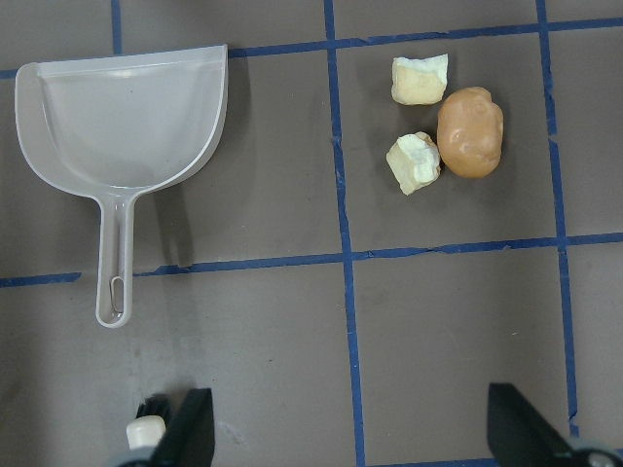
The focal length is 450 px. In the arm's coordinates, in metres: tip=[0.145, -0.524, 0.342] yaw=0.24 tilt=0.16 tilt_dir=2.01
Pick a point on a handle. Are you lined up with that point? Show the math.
Handle: at (113, 306)
Where the gripper would land: (336, 306)
Offset right in the image ≈ -0.213 m
Offset up in the image ≈ 0.010 m
Image right, in the arm's axes = (cos(yaw), sin(yaw)) = (cos(0.24), sin(0.24)) = (0.971, 0.238)
Image up, in the arm's axes = (-sin(yaw), cos(yaw)) = (-0.238, 0.971)
Move = offset right × image right + offset up × image up = -0.213 × (0.971, 0.238) + 0.010 × (-0.238, 0.971) = (-0.209, -0.041) m
Goal = tip + move = (0.145, -0.524) + (-0.209, -0.041) = (-0.064, -0.565) m
Length of the move = √((-0.209)² + (-0.041)²) = 0.213 m
Lined up (within 0.02 m)? 0.213 ≥ 0.02, so no
